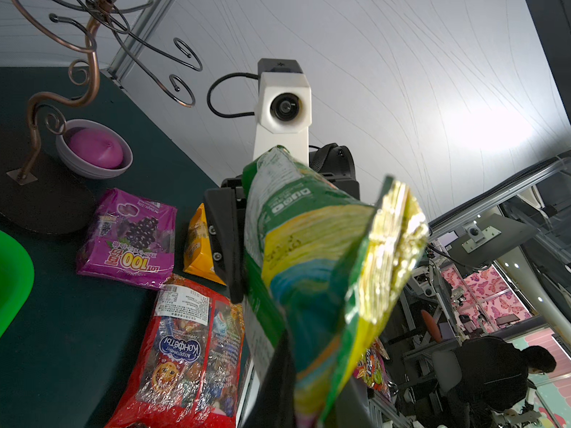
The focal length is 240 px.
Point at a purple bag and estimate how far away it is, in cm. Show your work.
Position in the image: (126, 252)
Edge pixels: (121, 281), (137, 197)
Span in the image = sqrt((137 - 121)^2 + (281 - 197)^2) = 86 px
Physical span: about 15.1 cm
Depth = focal length * physical span / span in the image = 240 * 15.1 / 86 = 42.1 cm
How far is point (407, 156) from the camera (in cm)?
77.8
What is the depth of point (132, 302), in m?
0.43
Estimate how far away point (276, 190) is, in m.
0.11
